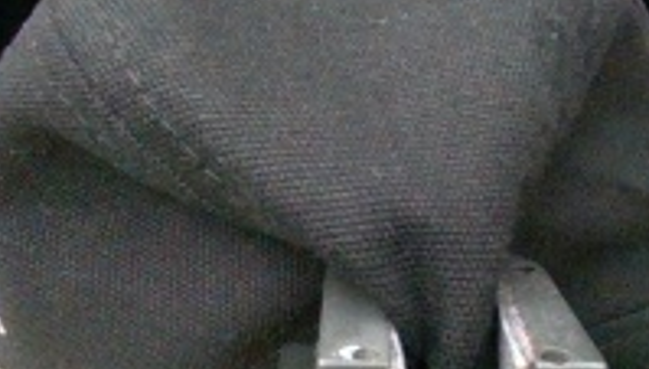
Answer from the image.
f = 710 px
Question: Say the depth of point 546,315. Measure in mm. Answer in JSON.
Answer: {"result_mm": 83}

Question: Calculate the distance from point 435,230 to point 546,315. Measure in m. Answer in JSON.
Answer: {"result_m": 0.017}

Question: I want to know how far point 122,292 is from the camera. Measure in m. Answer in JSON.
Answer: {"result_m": 0.099}

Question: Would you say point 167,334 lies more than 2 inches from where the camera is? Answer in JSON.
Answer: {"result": true}

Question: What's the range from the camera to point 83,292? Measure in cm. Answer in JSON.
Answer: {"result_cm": 10.2}

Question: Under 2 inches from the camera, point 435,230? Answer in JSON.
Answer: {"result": false}

